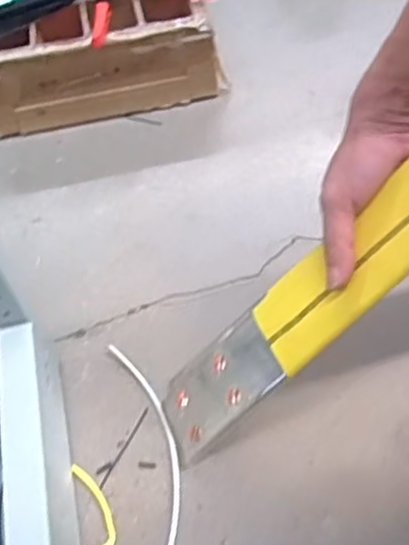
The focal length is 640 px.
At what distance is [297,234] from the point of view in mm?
653

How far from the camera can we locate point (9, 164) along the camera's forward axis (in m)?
0.757

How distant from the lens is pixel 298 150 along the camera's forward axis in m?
0.736

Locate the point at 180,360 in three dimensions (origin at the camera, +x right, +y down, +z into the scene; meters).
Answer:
(-0.021, 0.076, 0.563)

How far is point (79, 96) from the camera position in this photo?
30.25 inches

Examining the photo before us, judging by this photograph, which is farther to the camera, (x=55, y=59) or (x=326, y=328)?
(x=55, y=59)

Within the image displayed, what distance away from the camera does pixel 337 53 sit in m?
0.839

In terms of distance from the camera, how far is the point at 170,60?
76.0cm

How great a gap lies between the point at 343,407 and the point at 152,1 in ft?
1.796

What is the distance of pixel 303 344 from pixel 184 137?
0.401m

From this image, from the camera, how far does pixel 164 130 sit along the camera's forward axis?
0.774 m

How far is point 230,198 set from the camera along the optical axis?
697mm

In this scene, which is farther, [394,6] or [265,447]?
[394,6]

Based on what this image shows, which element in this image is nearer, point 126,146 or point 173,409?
point 173,409

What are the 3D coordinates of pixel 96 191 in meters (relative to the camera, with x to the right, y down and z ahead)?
(-0.124, -0.093, 0.733)

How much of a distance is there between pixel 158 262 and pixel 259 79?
0.321m

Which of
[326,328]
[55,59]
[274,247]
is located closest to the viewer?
[326,328]

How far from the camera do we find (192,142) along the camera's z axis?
75.5 cm

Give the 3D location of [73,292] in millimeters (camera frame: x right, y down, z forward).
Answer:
(-129, 20, 635)

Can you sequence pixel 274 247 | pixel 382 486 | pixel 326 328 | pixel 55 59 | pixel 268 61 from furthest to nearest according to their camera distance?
pixel 268 61 → pixel 55 59 → pixel 274 247 → pixel 382 486 → pixel 326 328

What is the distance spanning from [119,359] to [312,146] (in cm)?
34.4

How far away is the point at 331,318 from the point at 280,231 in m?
0.253

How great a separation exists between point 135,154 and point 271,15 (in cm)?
35.1
